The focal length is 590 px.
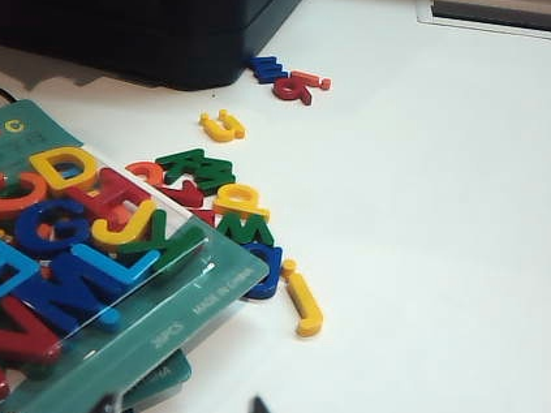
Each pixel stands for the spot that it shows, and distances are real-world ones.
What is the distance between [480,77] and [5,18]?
0.364 m

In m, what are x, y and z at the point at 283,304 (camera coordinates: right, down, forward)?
(0.003, 0.045, 0.275)

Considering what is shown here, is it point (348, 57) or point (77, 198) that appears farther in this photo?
point (348, 57)

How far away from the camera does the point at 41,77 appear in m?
0.413

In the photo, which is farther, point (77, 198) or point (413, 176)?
point (413, 176)

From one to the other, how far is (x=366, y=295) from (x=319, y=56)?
0.255m

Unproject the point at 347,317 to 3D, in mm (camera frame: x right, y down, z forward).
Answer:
(32, 50, 273)

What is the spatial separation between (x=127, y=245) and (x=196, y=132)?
15.5 centimetres

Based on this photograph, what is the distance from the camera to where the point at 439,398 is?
0.246m

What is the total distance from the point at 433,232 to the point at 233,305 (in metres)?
0.121

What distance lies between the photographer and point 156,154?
1.165 feet

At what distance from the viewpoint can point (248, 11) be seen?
0.404m

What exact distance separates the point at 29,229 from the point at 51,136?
0.081 m

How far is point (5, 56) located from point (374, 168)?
286mm

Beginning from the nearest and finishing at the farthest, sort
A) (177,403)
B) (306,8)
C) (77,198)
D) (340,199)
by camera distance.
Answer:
(177,403) → (77,198) → (340,199) → (306,8)

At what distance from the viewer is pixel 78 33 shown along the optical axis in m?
0.405

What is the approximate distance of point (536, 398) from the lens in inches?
9.90

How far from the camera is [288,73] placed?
1.453 feet

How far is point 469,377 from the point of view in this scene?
0.256 m

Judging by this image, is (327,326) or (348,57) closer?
(327,326)

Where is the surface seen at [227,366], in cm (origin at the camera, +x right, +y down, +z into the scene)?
(-2.0, 6.6, 24.6)

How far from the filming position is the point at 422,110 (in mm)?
427

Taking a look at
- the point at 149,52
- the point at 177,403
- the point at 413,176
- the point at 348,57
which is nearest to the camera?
the point at 177,403
